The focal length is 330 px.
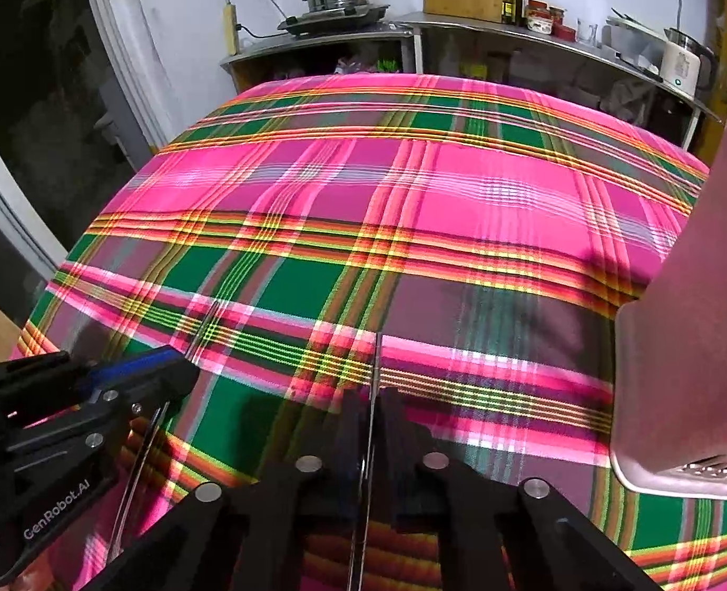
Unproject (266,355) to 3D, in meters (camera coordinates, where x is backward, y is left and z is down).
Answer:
(-0.145, 0.045, 0.027)

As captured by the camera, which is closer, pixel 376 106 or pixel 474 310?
pixel 474 310

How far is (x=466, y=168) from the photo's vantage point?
0.21m

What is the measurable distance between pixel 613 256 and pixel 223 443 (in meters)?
0.23

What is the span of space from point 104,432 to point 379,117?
0.31 meters

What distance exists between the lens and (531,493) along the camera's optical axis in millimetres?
60

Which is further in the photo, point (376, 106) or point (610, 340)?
point (376, 106)

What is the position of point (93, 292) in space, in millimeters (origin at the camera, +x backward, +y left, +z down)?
(-194, 216, -7)

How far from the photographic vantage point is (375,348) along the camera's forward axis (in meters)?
0.14

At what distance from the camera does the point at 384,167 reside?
220 millimetres

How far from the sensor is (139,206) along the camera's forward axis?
0.832ft

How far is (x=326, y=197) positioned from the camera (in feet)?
0.66

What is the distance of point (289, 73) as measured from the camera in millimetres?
1104

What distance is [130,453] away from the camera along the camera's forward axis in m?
0.12

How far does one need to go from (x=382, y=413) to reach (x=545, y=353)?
0.260 feet

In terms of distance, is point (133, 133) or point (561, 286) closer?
point (561, 286)

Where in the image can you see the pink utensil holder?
(711, 281)

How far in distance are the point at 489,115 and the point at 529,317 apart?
0.24 m
